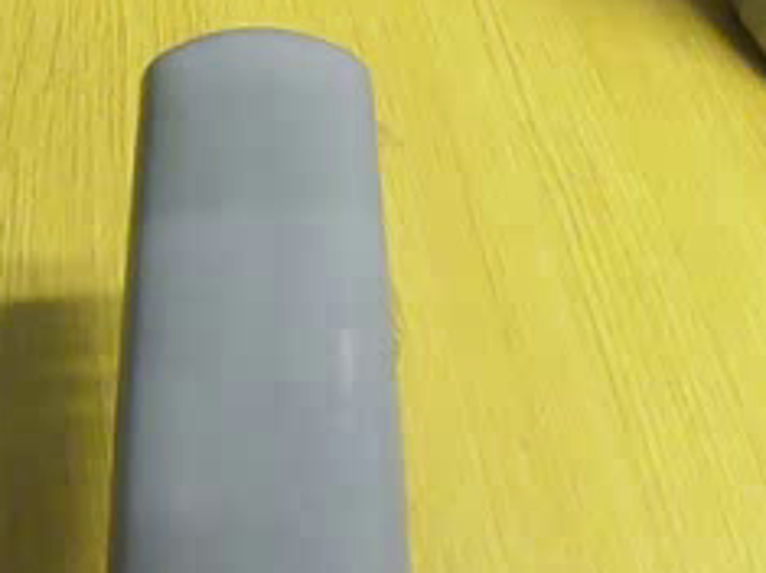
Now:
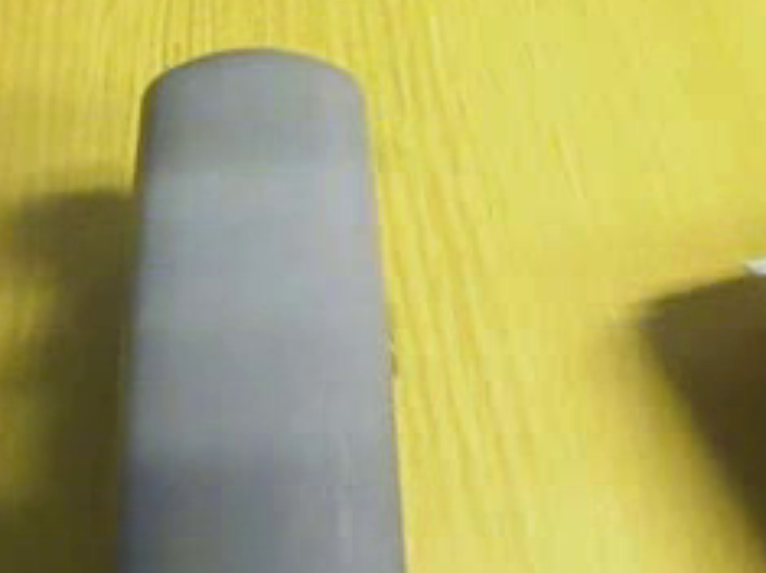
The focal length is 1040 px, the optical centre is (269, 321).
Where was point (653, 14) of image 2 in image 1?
[419, 150]
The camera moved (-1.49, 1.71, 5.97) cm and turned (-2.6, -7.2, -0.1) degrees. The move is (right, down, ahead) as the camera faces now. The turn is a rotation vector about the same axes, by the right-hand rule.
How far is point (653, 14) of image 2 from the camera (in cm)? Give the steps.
Match in image 1: (419, 150)
Lens distortion: too large to triangulate
Depth ≈ 25.8 cm
